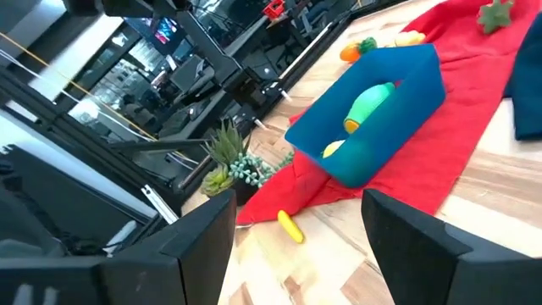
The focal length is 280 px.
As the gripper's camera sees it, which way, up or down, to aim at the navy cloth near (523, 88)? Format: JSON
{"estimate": "up"}
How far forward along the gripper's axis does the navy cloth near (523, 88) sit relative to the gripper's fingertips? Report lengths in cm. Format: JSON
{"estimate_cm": 16.8}
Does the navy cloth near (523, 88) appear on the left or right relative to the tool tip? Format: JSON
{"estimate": "right"}
